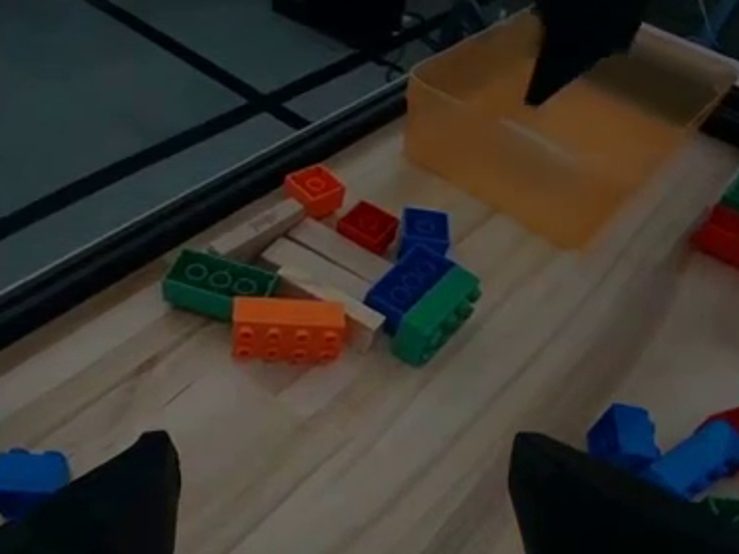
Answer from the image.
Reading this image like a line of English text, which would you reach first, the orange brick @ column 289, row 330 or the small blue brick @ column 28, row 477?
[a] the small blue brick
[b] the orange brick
a
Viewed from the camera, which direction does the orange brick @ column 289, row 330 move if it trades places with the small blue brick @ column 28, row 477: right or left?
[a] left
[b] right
a
